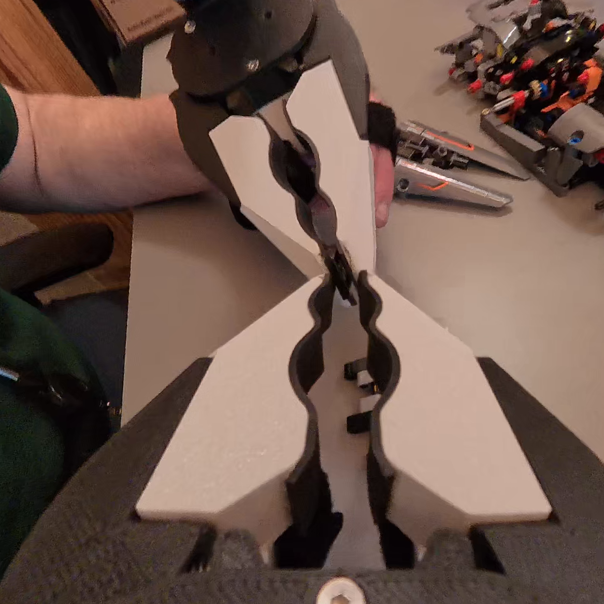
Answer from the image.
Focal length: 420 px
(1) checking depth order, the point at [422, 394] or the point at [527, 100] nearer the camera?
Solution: the point at [422, 394]
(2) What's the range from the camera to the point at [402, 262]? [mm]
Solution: 274mm
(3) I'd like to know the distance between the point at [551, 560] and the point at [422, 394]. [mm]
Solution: 35mm
